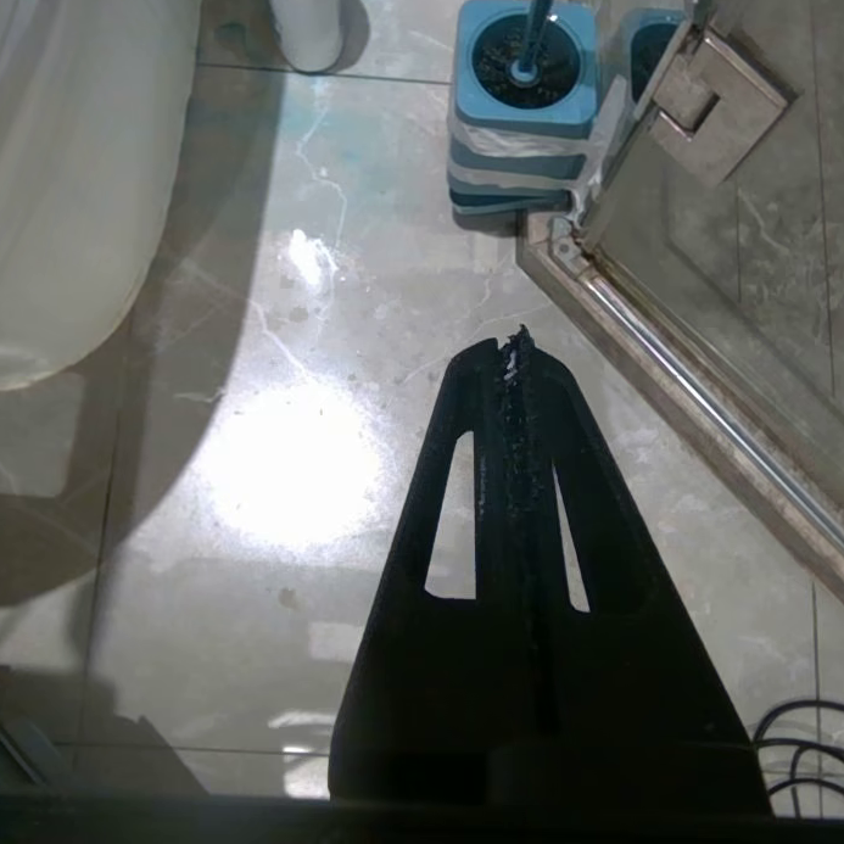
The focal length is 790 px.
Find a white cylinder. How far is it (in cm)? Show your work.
Position in the image: (319, 35)
Edges: (274, 21), (339, 14)
Apparent size = sqrt((339 - 274)^2 + (21 - 14)^2) = 65 px
Physical size: about 5.7 cm
Depth = focal length * physical size / apparent size = 790 * 5.7 / 65 = 69.3 cm
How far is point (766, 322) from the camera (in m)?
0.531
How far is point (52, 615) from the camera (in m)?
0.618
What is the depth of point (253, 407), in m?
0.660
